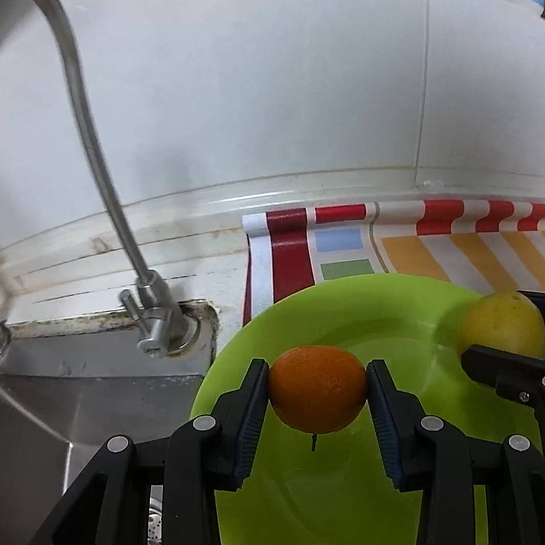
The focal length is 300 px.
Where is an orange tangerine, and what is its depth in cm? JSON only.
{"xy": [318, 389], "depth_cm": 10.1}
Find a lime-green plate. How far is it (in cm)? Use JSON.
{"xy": [321, 520], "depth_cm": 10.8}
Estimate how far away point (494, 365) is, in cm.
11.0
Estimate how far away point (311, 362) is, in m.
0.107
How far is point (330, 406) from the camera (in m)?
0.100
